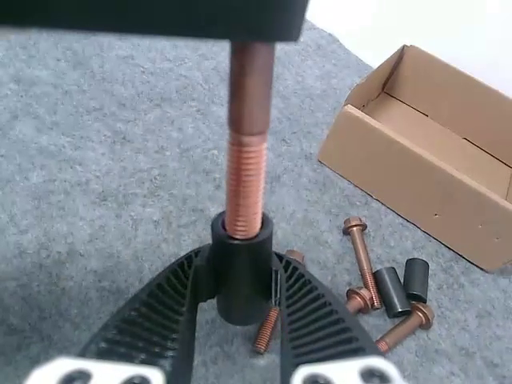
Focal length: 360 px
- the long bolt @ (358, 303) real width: 1.7 cm
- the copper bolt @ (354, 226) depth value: 29.8 cm
